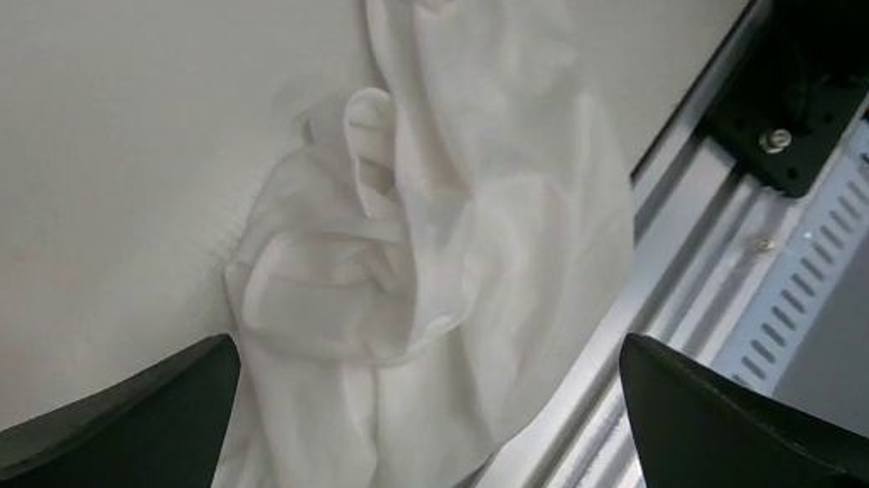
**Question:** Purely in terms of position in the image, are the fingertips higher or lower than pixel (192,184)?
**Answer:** Lower

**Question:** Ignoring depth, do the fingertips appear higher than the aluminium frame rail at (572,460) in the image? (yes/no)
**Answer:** Yes

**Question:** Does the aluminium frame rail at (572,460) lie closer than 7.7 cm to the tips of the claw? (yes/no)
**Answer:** No

